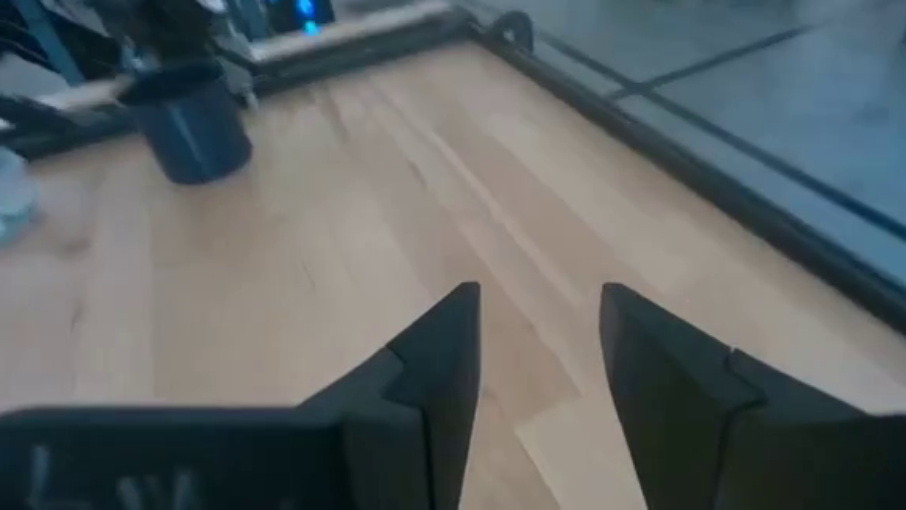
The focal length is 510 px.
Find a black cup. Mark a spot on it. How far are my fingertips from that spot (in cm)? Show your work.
Where the fingertips would meet: pixel (542, 317), depth ≈ 10.9 cm
Black cup: pixel (180, 102), depth ≈ 44.9 cm
Forward = object depth - fingertip depth = 44.9 - 10.9 = 34.0 cm
Right of the fingertips ≈ -28.9 cm
Down from the fingertips ≈ -13.3 cm
Distance = √(forward² + right² + down²) = √(34.0² + (-28.9)² + (-13.3)²) = 46.6 cm
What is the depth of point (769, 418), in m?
0.06
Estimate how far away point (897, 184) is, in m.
1.89
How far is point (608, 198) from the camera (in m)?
0.45
